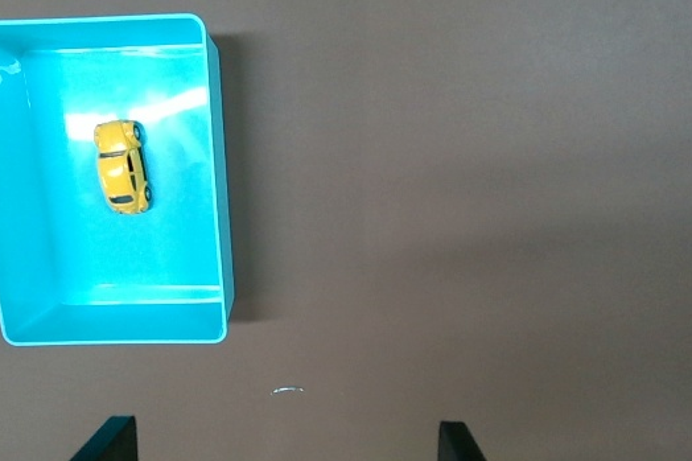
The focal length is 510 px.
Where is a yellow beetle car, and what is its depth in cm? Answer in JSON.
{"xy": [119, 138], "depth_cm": 56.2}
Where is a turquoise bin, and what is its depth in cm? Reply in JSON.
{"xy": [83, 274], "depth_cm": 62.9}
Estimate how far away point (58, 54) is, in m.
0.566
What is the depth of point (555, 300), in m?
0.630
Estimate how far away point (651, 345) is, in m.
0.643
